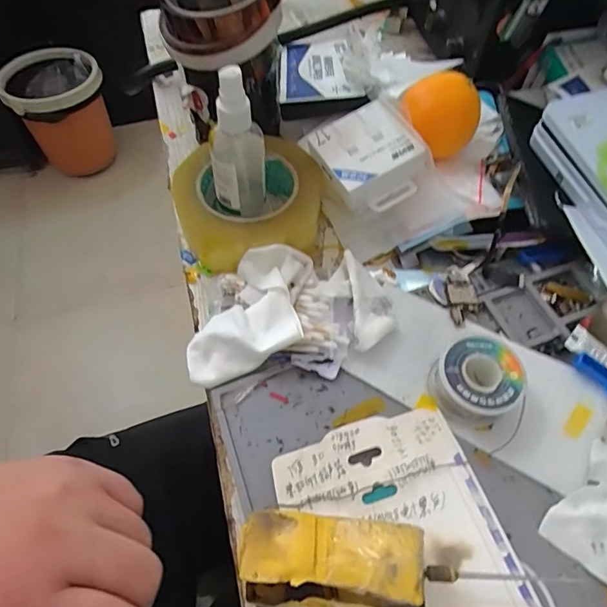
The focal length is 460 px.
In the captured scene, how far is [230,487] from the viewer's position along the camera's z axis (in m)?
0.288

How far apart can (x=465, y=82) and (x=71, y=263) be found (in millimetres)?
1183

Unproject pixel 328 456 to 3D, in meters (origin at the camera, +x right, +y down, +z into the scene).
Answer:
(0.015, 0.095, 0.285)

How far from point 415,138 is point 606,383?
0.721ft

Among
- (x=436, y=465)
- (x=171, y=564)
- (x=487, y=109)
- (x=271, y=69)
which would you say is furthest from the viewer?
(x=171, y=564)

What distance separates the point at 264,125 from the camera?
1.351 ft

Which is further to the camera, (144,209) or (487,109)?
(144,209)

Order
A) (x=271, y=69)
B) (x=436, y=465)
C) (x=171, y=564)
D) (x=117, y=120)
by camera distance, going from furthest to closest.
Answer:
(x=117, y=120) → (x=171, y=564) → (x=271, y=69) → (x=436, y=465)

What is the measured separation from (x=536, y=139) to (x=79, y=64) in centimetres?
131.7

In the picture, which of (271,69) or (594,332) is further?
(271,69)

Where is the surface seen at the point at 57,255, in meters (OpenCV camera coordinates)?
(-0.682, -0.132, 1.256)

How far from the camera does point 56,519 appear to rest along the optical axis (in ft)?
0.602

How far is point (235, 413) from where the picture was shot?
30.7 cm

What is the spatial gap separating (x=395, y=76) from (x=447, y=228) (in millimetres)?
177

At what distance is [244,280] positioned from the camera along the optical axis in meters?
0.337

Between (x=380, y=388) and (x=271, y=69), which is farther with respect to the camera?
(x=271, y=69)

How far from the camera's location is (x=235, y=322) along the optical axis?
318 millimetres

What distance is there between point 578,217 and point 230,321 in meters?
0.277

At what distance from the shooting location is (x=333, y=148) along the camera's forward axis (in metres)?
0.364

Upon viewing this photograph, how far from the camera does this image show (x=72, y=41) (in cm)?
122.8

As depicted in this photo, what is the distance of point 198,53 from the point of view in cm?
33.8

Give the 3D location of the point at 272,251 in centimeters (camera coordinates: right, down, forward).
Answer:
(-2.3, -3.8, 33.4)

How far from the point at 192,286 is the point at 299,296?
0.093m
